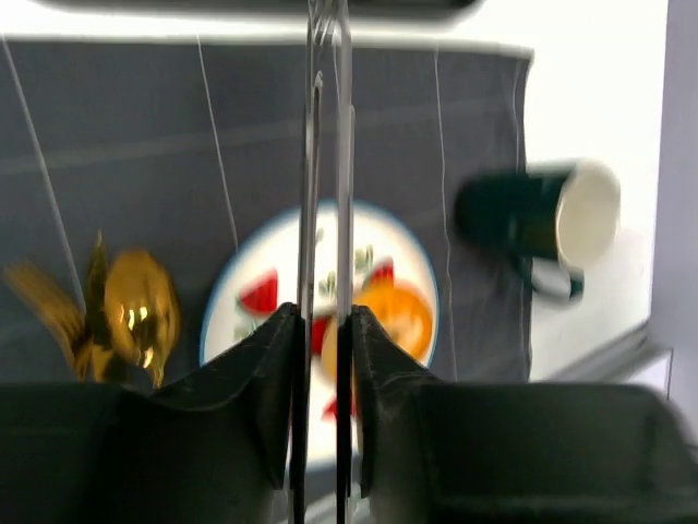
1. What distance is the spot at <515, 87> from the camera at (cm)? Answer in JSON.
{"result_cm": 40.7}
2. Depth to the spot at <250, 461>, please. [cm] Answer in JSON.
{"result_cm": 7.9}
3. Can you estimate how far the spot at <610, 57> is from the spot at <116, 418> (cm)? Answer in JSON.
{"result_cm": 59.9}
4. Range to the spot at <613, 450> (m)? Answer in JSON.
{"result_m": 0.030}
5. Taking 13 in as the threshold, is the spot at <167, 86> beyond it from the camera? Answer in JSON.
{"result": false}
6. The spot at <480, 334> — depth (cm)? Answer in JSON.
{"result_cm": 43.7}
